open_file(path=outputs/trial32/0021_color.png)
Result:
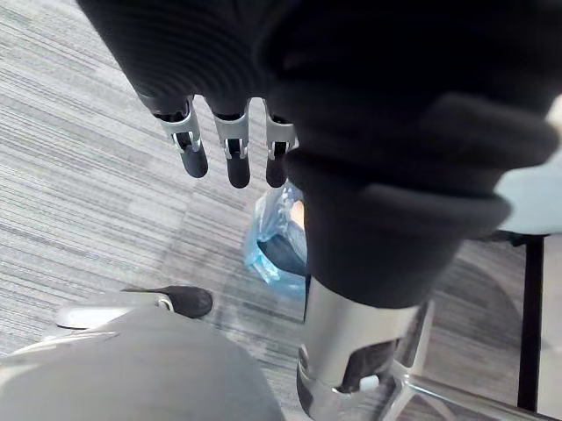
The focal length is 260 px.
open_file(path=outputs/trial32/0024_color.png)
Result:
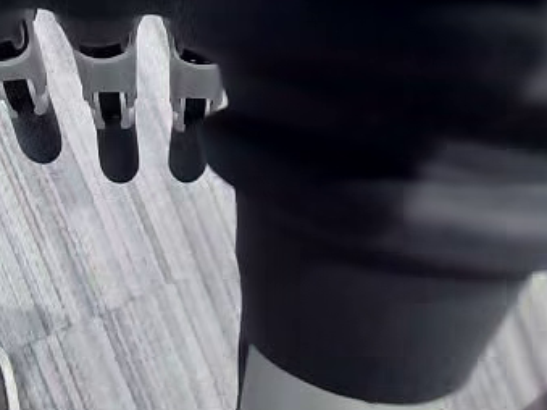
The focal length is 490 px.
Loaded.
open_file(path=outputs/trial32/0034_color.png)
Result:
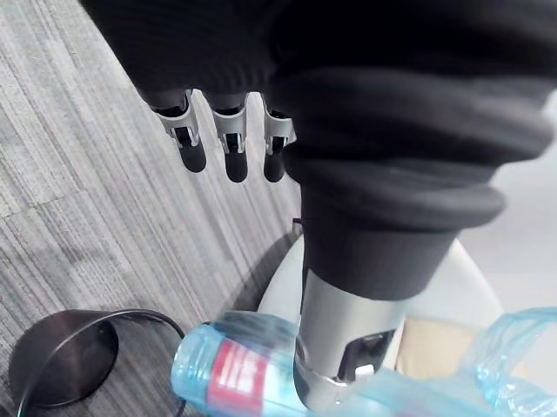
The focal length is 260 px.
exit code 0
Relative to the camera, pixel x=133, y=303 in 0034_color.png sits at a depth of 57.0 cm.
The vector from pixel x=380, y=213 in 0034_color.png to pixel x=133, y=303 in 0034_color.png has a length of 64.9 cm.
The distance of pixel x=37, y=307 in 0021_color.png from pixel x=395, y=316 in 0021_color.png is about 63.2 cm.
